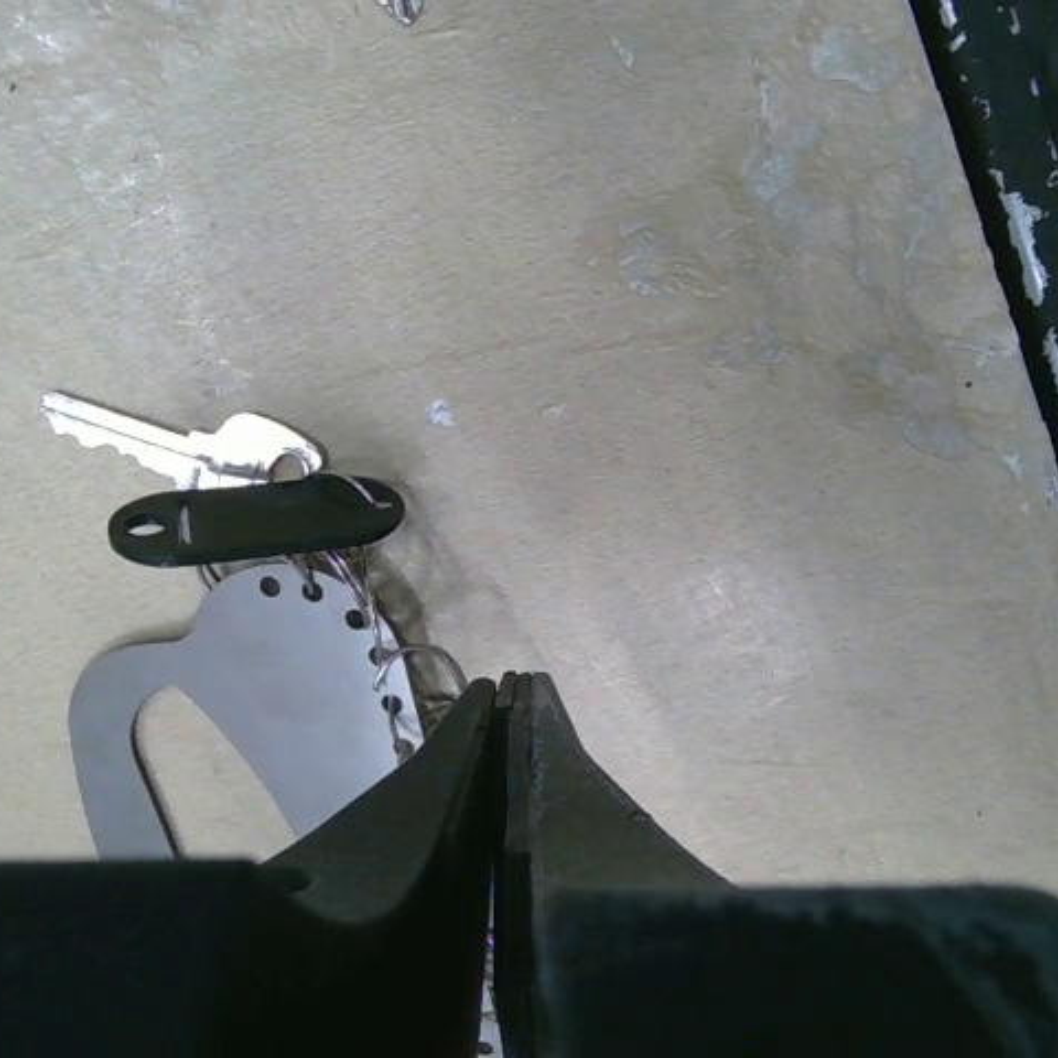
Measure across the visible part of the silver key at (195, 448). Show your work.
Actual span ≈ 4.8 cm
Edge pixels: (67, 435), (322, 461)
Span in pixels = √((322 − 67)² + (461 − 435)²) = 256 px
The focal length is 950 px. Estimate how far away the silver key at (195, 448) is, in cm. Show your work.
Distance from the camera = focal length × actual span ÷ span in pixels = 950 × 4.8 ÷ 256 = 17.8 cm
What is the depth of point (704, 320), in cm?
16.2
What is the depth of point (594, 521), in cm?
17.6
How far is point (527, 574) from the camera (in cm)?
18.0
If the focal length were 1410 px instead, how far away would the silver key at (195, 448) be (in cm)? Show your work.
Distance from the camera = focal length × actual span ÷ span in pixels = 1410 × 4.8 ÷ 256 = 26.4 cm
